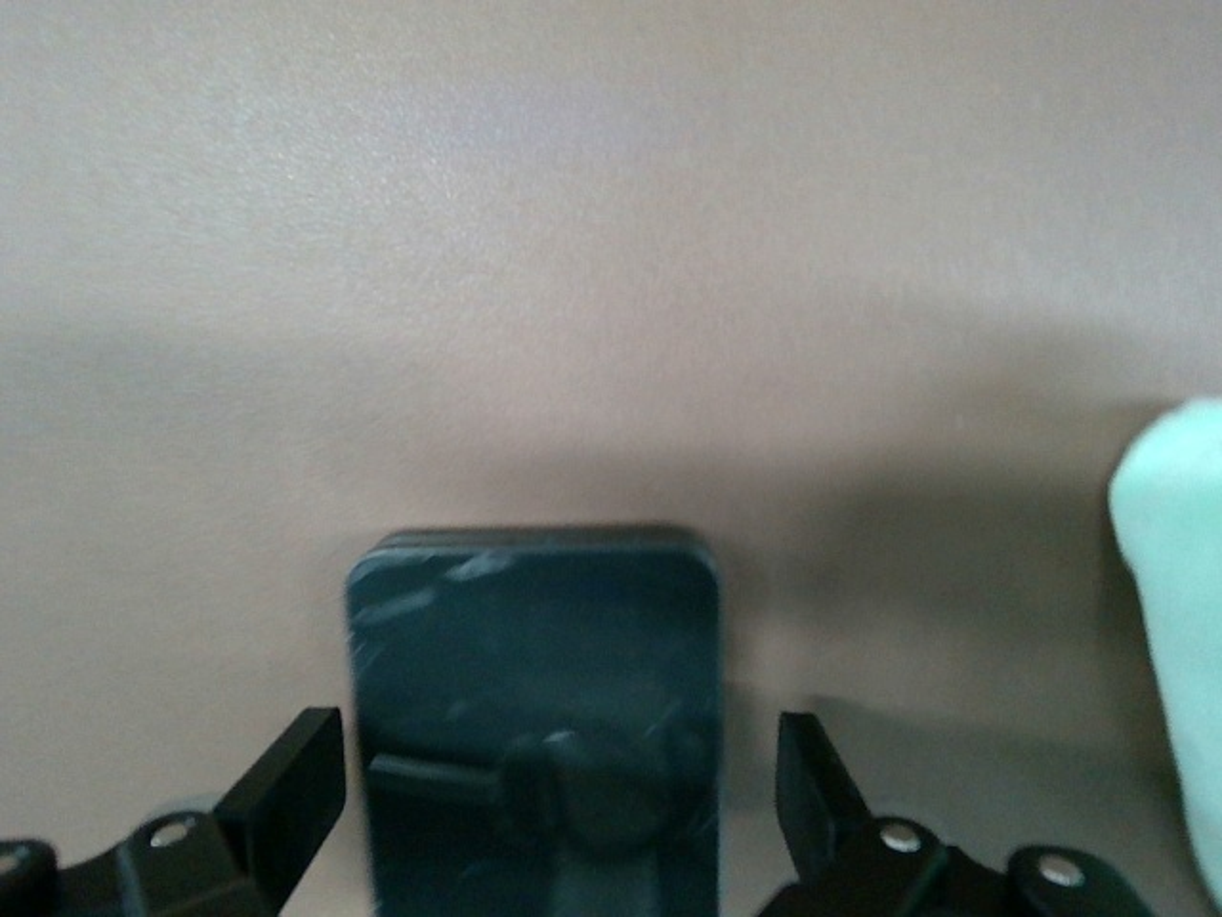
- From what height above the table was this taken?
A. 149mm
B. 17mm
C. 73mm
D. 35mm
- A. 149mm
